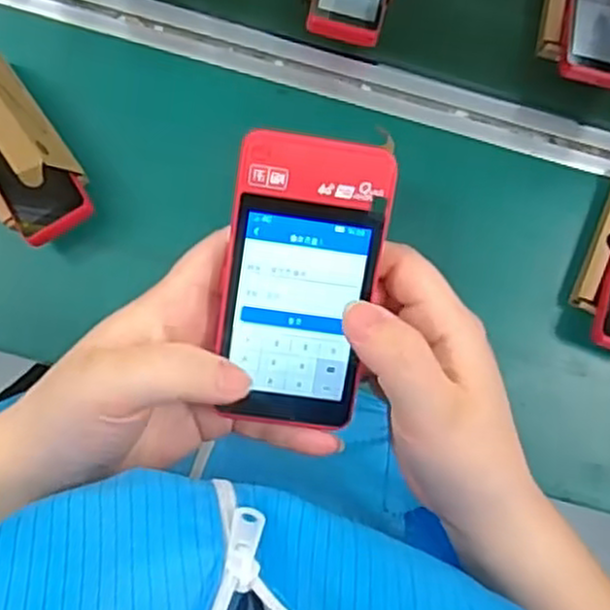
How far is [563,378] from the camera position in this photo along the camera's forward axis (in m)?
0.696

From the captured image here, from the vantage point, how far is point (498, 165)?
2.378 feet

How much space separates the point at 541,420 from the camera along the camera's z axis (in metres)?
0.699

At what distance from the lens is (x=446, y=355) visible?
0.304 metres

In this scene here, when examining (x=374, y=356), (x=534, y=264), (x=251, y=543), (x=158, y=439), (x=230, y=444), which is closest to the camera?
(x=251, y=543)

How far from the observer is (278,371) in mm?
316

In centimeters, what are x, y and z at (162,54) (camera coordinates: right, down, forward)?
(-13.5, -23.8, 71.9)

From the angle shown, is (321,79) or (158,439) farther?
(321,79)

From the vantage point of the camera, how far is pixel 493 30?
29.37 inches

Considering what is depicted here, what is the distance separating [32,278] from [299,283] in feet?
1.509

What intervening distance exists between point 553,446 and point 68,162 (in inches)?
19.59

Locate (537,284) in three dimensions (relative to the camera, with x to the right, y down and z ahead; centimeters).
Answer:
(21.9, -2.0, 70.9)

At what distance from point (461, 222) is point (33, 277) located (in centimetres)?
41.2

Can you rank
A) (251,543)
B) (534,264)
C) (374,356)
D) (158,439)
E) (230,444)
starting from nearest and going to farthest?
(251,543) < (374,356) < (158,439) < (230,444) < (534,264)

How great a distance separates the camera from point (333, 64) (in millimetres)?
729

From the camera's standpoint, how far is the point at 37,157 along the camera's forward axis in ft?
1.894

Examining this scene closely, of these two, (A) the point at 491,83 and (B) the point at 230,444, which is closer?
(B) the point at 230,444

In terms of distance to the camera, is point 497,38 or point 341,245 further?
point 497,38

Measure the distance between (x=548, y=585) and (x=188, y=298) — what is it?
196 mm

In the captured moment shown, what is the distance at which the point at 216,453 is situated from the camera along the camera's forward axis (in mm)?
393

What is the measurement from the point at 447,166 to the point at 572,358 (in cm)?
21.9

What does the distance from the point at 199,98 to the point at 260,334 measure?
18.57 inches

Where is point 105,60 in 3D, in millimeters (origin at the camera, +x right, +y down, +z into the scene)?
(-188, -230, 712)
